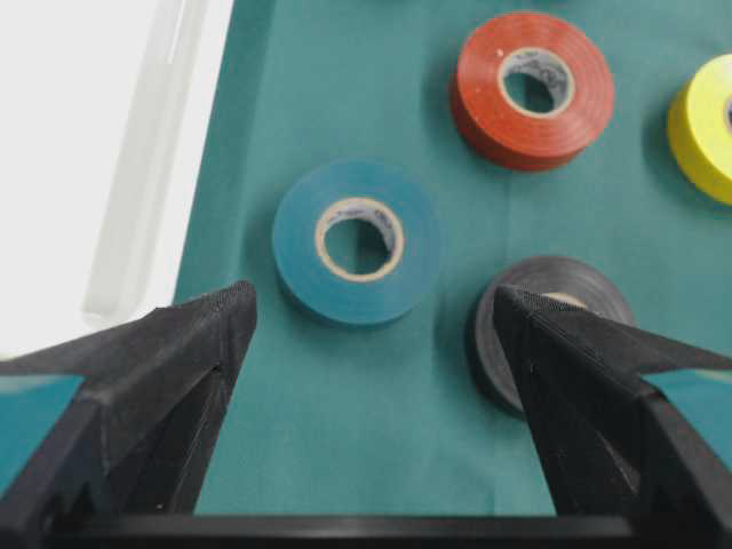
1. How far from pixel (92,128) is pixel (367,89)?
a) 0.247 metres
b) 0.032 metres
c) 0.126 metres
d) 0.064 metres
c
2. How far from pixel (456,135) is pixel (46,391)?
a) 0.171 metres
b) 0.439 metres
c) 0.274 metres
c
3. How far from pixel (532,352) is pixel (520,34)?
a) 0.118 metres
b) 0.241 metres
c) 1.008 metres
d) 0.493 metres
b
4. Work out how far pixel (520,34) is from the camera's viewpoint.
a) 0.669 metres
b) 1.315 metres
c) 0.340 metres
c
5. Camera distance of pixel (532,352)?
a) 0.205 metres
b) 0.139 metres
b
